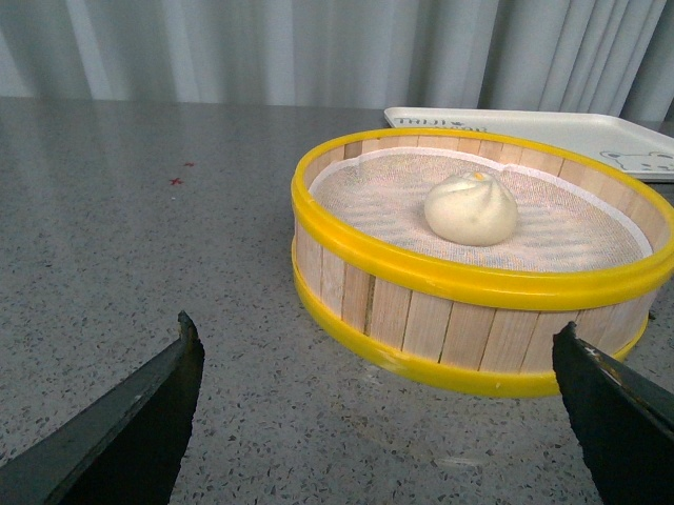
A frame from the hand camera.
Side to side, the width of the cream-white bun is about 5.7 cm.
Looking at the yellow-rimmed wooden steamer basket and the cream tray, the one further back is the cream tray.
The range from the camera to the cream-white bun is 25.0 cm.
